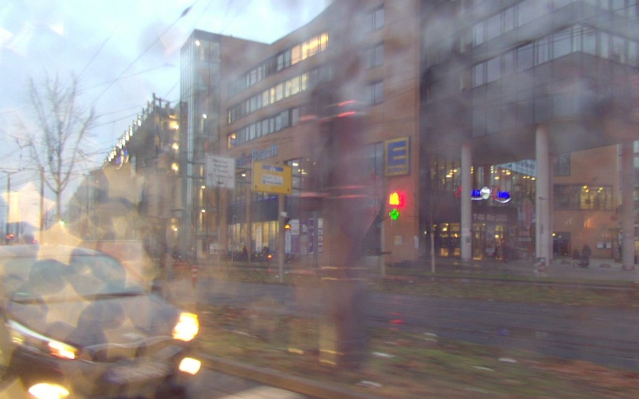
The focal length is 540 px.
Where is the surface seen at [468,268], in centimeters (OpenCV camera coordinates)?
(1083, 489, 3861)

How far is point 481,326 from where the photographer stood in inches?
431

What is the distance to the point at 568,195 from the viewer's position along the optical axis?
7022 centimetres

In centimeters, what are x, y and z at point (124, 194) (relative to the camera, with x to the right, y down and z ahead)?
(-1403, -30, 3934)

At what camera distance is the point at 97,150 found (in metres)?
14.6

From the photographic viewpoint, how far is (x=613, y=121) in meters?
36.1

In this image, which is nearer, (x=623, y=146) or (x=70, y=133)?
(x=70, y=133)

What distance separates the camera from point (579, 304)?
1516cm

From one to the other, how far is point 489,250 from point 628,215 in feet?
36.5

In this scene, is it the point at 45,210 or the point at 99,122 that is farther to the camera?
the point at 45,210

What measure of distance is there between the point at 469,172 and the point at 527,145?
18.4ft

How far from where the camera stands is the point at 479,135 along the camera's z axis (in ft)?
136

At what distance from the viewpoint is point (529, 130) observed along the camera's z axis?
128 feet

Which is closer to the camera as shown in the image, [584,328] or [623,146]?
[584,328]

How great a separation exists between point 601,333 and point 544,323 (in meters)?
1.59

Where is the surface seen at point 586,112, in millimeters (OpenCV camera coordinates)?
(16997, -5344, 34337)

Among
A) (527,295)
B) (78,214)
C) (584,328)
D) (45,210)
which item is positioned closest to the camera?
(584,328)

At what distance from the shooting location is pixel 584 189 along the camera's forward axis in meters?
68.5

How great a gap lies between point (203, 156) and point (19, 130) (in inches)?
861

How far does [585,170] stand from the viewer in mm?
68682

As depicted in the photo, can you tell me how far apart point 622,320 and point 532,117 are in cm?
2776

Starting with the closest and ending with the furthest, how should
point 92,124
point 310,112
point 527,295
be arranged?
point 310,112 → point 92,124 → point 527,295

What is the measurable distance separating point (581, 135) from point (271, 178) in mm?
23510
